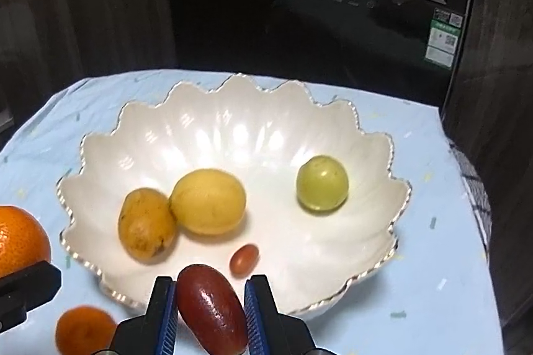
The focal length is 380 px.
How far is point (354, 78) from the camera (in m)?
0.582
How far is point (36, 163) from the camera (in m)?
0.423
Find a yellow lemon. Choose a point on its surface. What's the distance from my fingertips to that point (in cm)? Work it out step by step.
Where the fingertips would meet: pixel (212, 292), depth ≈ 12.9 cm
Yellow lemon: pixel (208, 202), depth ≈ 29.5 cm
Forward = object depth - fingertip depth = 29.5 - 12.9 = 16.6 cm
Right of the fingertips ≈ -0.2 cm
Down from the fingertips ≈ -2.5 cm
Distance = √(forward² + right² + down²) = √(16.6² + (-0.2)² + (-2.5)²) = 16.8 cm
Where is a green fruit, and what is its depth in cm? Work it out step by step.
Pixel: (321, 182)
Edges: (322, 155), (322, 214)
Apparent size = 214 - 155 = 59 px
Real size ≈ 5.2 cm
Distance from the camera = focal length × real size / apparent size = 380 × 5.2 / 59 = 33.5 cm
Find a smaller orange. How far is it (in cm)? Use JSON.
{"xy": [84, 329], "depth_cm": 23.6}
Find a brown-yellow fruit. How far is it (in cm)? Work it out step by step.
Pixel: (146, 224)
Edges: (118, 235), (172, 215)
Apparent size = √((172 - 118)² + (235 - 215)²) = 58 px
Real size ≈ 4.7 cm
Distance from the camera = focal length × real size / apparent size = 380 × 4.7 / 58 = 30.8 cm
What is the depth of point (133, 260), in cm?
30.8
